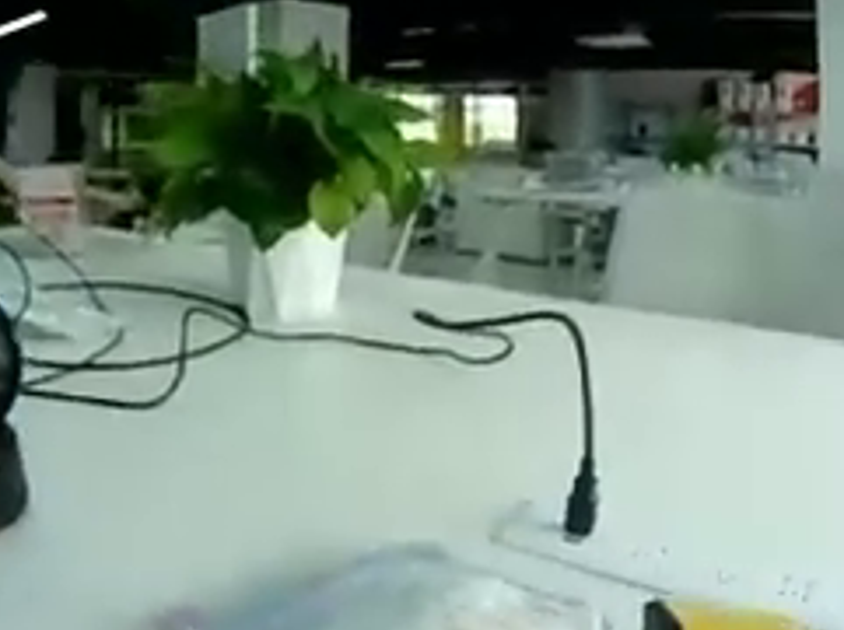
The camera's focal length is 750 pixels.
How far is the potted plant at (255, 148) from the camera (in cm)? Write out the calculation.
Physical span ≈ 25.2 cm
Opposite edges: (174, 84), (349, 224)
Apparent span = sqrt((349 - 174)^2 + (224 - 84)^2) = 224 px
Distance from the camera = focal length * physical span / apparent span = 750 * 25.2 / 224 = 84.4 cm
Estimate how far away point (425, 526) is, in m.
0.398
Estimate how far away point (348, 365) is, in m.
0.696
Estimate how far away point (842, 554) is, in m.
0.317
